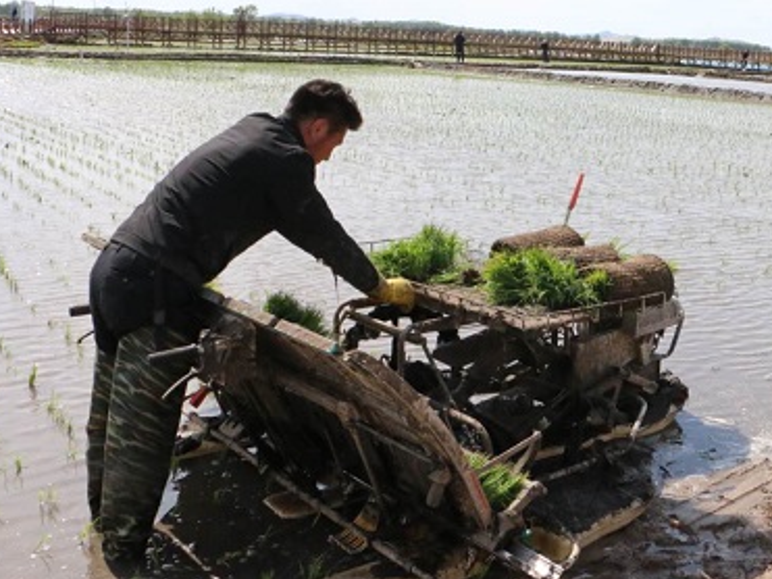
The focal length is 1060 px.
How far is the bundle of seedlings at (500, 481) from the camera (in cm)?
431.2
